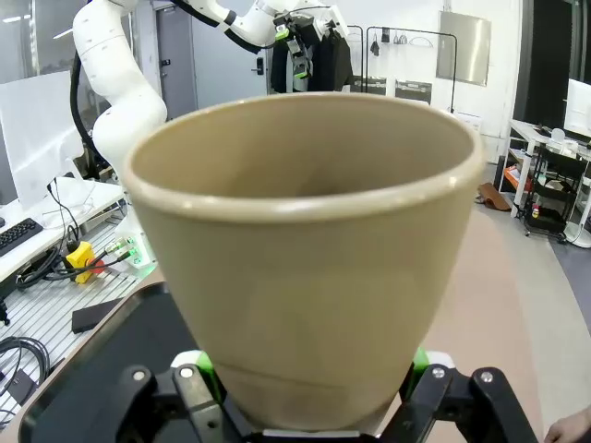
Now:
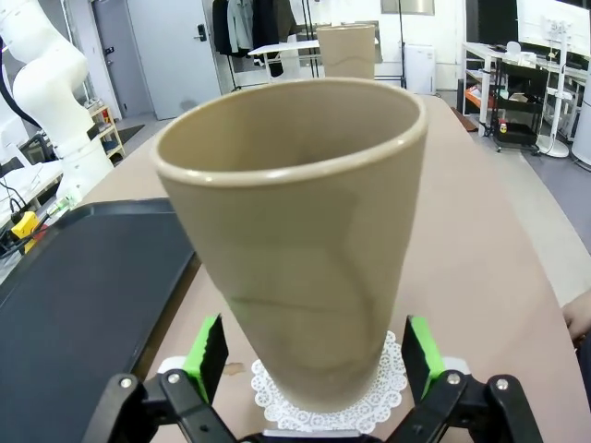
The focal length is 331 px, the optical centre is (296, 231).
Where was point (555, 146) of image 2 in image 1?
[582, 235]
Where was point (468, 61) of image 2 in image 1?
[512, 139]
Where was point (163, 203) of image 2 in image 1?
hidden
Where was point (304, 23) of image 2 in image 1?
[360, 74]
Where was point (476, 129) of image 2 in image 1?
[509, 209]
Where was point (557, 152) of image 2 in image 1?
[582, 242]
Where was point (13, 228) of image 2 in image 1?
[68, 256]
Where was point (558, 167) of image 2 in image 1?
[581, 257]
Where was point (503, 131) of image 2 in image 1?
[535, 216]
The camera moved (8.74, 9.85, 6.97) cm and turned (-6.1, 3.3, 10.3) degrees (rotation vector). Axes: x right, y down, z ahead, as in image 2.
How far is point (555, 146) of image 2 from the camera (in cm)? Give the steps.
In image 1: (582, 235)
Lens distortion: too large to triangulate
Depth ≈ 211.4 cm
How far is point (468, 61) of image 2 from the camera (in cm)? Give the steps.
In image 1: (512, 139)
Lens distortion: too large to triangulate
Depth ≈ 258.1 cm
